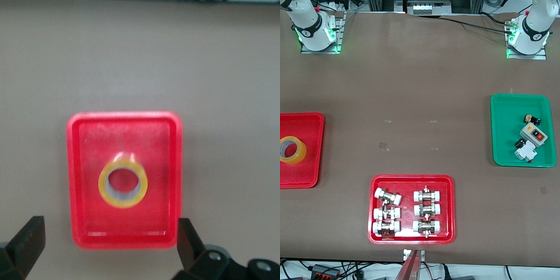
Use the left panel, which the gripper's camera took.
Before grasping the tray at [83, 175], does the gripper need to go left?
A: No
B: Yes
Answer:
B
Looking down the gripper's axis, how far ahead of the tips is the tape at [123, 185]?
A: 0.774 metres
B: 0.389 metres
Answer:
B
What is the remaining forward travel for the fingers to reach the tray at [83, 175]?
A: 0.264 metres
B: 0.390 metres
C: 0.178 metres
D: 0.120 metres
Answer:
B
Need the left-right offset of the tape at [123, 185] wrt the fingertips. Answer in metres.
Answer:
0.003 metres to the right.
